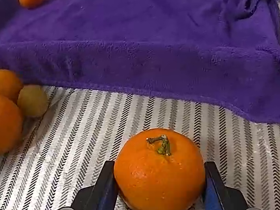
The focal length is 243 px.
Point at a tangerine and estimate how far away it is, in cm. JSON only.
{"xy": [160, 172], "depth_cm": 9.5}
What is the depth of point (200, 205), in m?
0.12
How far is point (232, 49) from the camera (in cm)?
13.5
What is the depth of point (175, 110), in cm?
15.6
